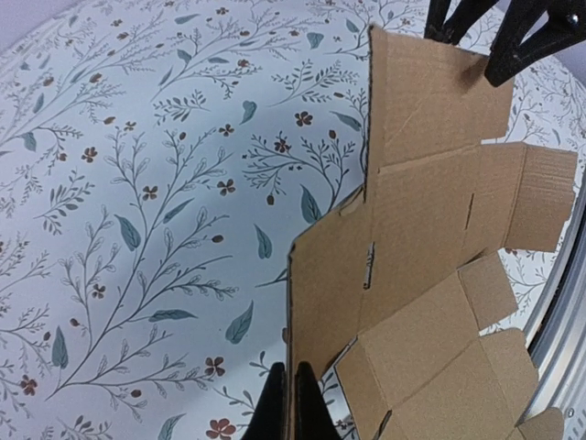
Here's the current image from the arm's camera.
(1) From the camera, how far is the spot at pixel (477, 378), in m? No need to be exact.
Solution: 0.19 m.
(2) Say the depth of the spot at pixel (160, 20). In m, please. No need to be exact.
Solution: 0.31 m.
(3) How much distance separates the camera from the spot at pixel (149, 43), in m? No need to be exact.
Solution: 0.30 m.
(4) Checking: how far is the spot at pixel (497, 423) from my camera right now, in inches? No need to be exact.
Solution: 7 in.
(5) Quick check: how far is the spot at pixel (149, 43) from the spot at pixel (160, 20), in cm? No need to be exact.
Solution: 5 cm.
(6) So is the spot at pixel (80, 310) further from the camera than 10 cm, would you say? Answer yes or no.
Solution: Yes.
